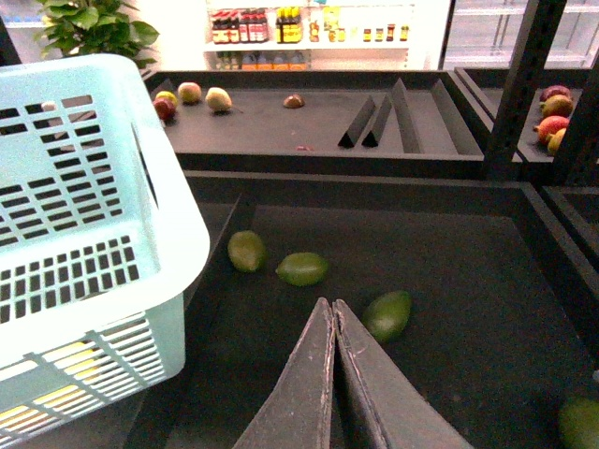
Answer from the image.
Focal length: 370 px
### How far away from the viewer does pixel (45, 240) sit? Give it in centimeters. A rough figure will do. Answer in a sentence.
From the lens, pixel (45, 240) is about 41 cm away.

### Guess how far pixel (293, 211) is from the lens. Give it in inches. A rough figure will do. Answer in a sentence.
The distance between the lens and pixel (293, 211) is 32 in.

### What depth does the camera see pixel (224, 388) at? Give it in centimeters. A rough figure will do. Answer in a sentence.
The distance from the camera to pixel (224, 388) is 49 cm.

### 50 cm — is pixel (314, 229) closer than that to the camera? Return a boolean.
False

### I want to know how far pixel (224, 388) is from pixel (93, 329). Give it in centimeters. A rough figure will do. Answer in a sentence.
The estimated distance from pixel (93, 329) to pixel (224, 388) is 36 cm.

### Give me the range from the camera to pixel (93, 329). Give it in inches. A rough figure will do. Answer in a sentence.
From where the picture was taken, pixel (93, 329) is about 7 in away.

